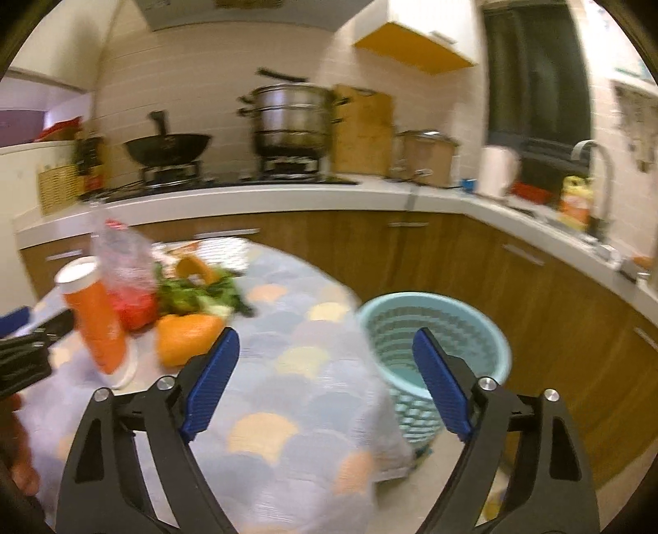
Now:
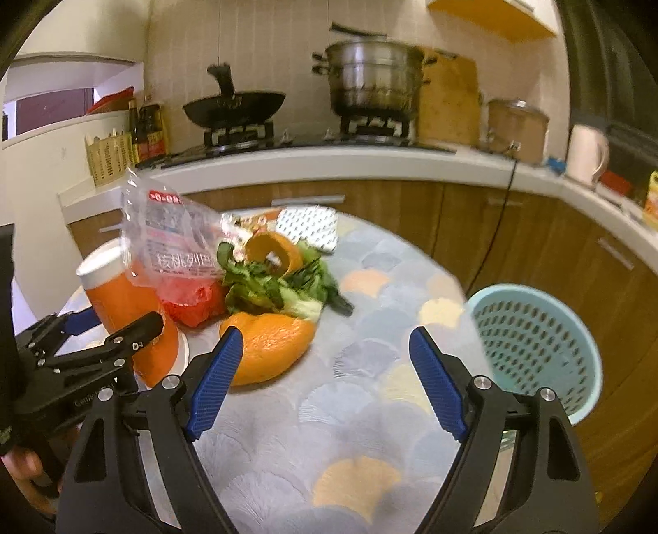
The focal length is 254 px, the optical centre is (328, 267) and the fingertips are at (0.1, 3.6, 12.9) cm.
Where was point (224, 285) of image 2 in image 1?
[157, 296]
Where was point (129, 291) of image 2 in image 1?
[101, 295]
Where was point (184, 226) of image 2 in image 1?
[130, 249]
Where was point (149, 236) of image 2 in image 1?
[107, 254]
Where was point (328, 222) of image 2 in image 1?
[240, 249]
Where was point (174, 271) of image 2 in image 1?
[123, 281]
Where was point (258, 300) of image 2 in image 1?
[182, 306]
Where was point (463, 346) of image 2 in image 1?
[345, 334]
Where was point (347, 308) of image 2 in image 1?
[250, 311]
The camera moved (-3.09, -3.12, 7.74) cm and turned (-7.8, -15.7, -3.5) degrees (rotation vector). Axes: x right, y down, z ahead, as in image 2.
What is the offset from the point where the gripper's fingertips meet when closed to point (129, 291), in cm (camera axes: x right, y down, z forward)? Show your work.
In image 1: (101, 295)
Lens distortion: too large to triangulate
Depth ≈ 12.9 cm
Right of the camera ≈ -13.1 cm
Down from the camera ≈ 1.6 cm
Offset = (right, down, depth) - fingertips = (-13.1, 1.6, 12.9) - (0.1, 3.6, 12.9) = (-13.2, -2.0, 0.0) cm
Between the fingers? no
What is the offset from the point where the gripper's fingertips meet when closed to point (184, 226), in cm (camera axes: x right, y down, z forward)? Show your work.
In image 1: (130, 249)
Lens distortion: too large to triangulate
Depth ≈ 19.4 cm
Right of the camera ≈ -12.6 cm
Down from the camera ≈ -3.6 cm
Offset = (right, down, depth) - fingertips = (-12.6, -3.6, 19.4) - (0.1, 3.6, 12.9) = (-12.7, -7.2, 6.5) cm
Between the fingers? no
